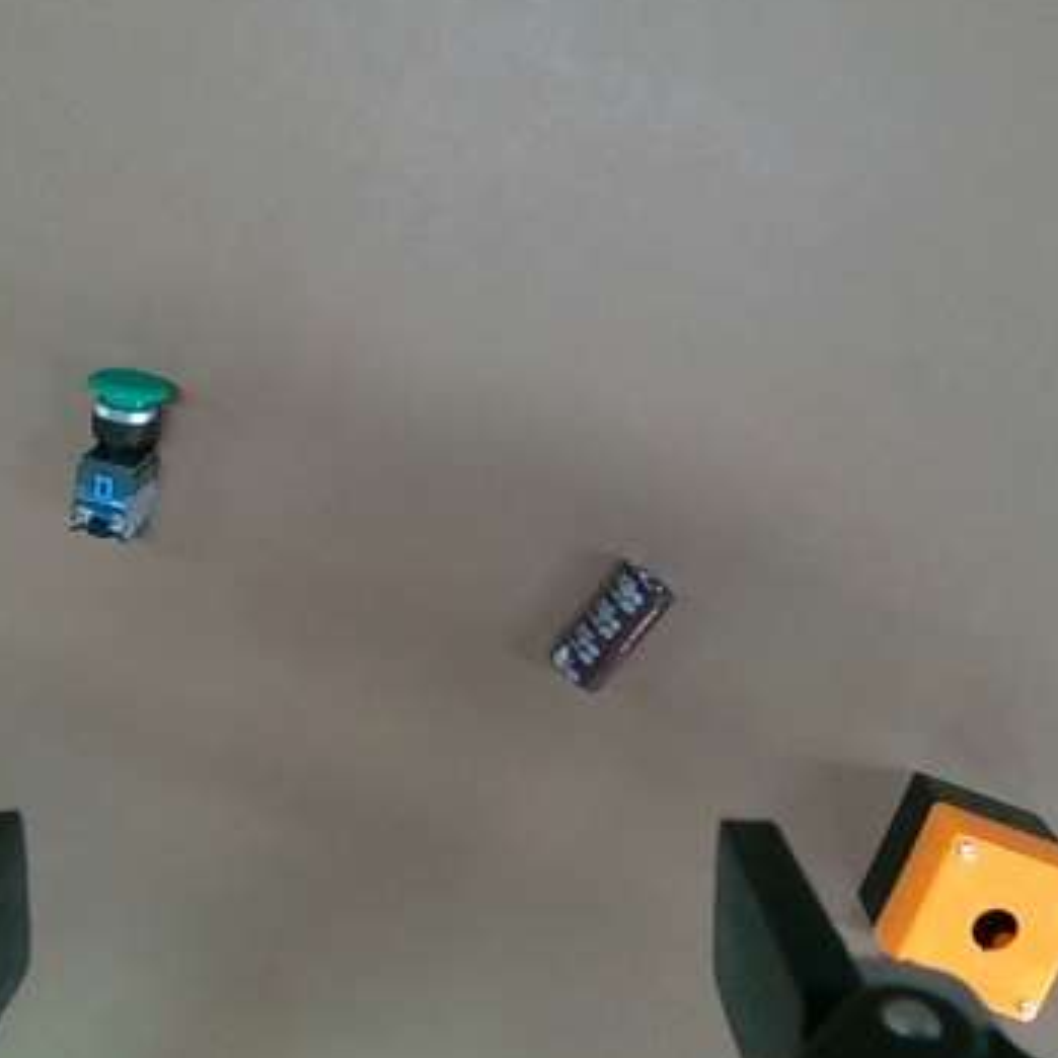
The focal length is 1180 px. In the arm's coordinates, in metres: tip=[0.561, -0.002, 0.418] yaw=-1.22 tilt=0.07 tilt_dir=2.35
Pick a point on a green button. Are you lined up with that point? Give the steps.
Green button: pixel (117, 451)
Spot straight below the gripper: (486, 417)
Error right in the picture ≈ -0.177 m
Error up in the picture ≈ -0.011 m
Picture right, in the arm's axes = (cos(yaw), sin(yaw)) = (cos(-1.22), sin(-1.22)) = (0.344, -0.939)
Picture up, in the arm's axes = (-sin(yaw), cos(yaw)) = (0.939, 0.344)
Move = error right × picture right + error up × picture up = -0.177 × (0.344, -0.939) + (-0.011) × (0.939, 0.344) = (-0.071, 0.162) m
New position = tip + move = (0.561, -0.002) + (-0.071, 0.162) = (0.490, 0.160) m
Length of the move = √((-0.071)² + 0.162²) = 0.177 m
Lined up (within 0.02 m)? 0.177 ≥ 0.02, so no
